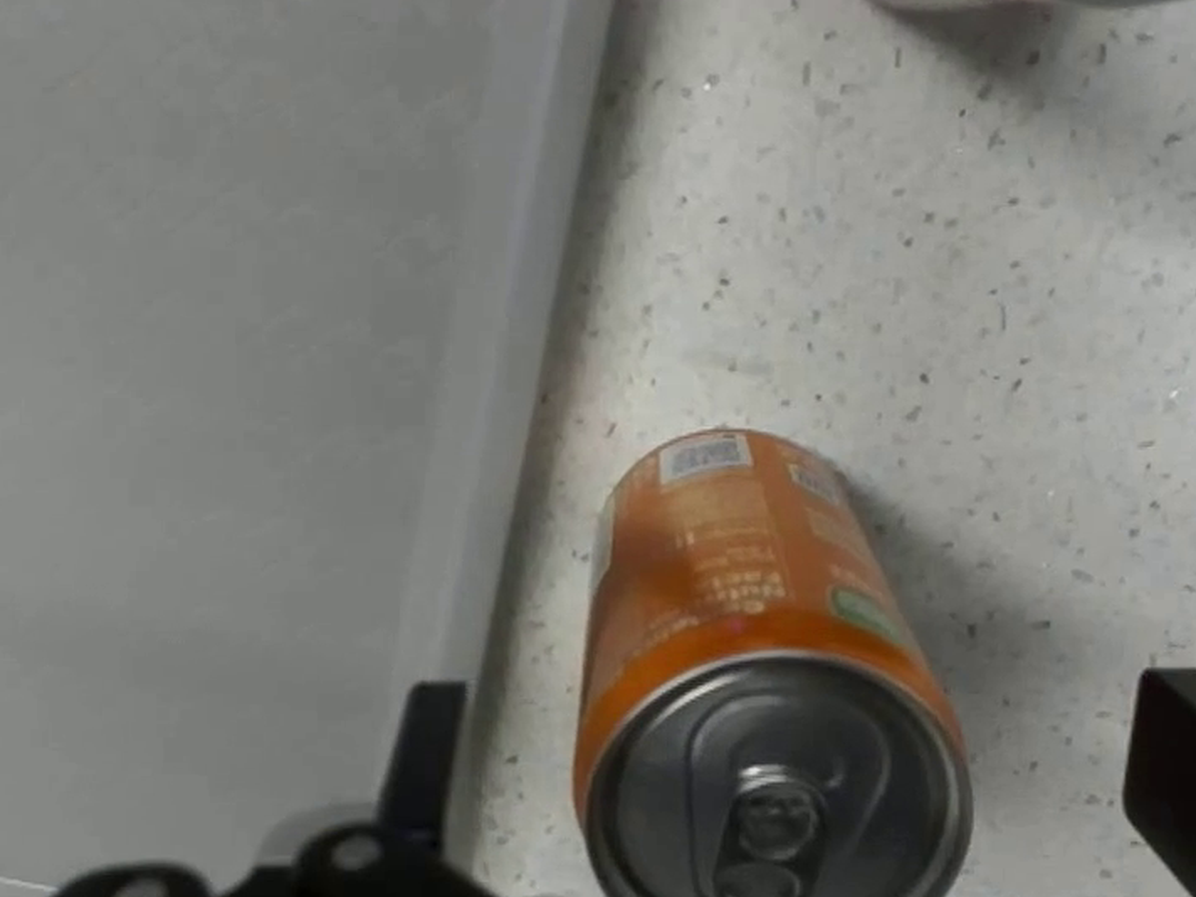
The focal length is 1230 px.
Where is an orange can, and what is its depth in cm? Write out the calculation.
Location: (771, 770)
Edges: (575, 791), (908, 631)
Size in pixels = sqrt((908 - 575)^2 + (791 - 631)^2) = 369 px
True size ≈ 5.2 cm
Depth = focal length * true size / size in pixels = 1230 * 5.2 / 369 = 17.3 cm
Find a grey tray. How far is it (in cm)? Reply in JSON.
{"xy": [17, 299], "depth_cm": 24.7}
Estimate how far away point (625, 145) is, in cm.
23.4
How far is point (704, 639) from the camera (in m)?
0.169
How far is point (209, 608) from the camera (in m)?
0.273
